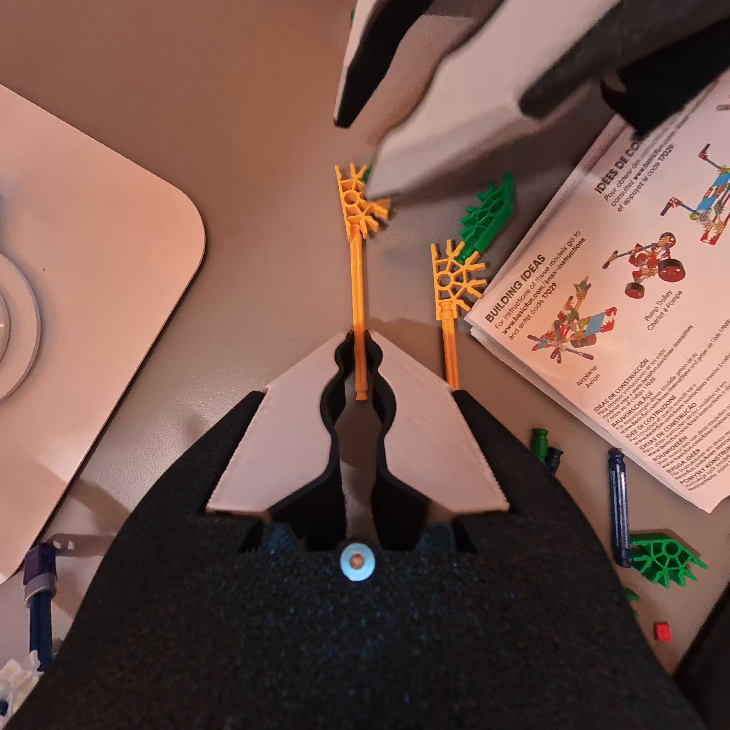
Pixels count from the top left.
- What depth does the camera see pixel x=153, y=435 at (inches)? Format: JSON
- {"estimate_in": 6.1}
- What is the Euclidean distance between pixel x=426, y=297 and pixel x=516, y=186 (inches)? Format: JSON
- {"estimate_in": 2.8}
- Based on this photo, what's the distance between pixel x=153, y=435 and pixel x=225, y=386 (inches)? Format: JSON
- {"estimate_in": 1.7}
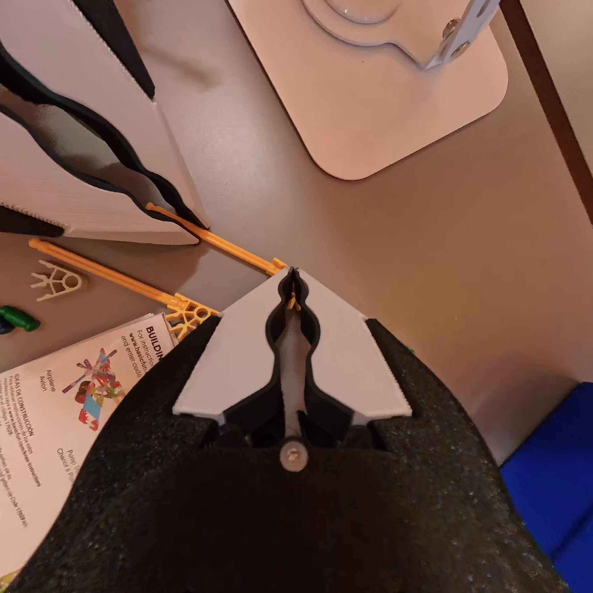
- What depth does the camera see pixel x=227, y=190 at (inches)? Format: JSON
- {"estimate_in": 6.1}
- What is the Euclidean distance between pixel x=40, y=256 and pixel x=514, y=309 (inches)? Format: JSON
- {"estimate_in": 12.4}
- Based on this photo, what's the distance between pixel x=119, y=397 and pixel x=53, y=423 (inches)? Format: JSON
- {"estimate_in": 1.2}
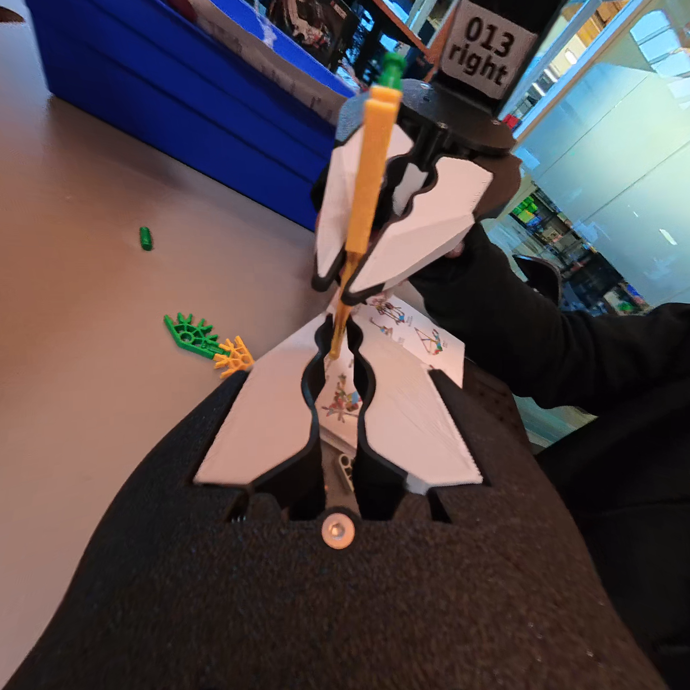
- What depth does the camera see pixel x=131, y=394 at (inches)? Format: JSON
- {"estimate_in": 6.0}
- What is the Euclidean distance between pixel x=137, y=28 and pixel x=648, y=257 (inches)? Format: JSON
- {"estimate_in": 109.8}
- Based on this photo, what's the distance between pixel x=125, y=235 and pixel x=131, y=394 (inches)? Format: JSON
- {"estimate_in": 4.7}
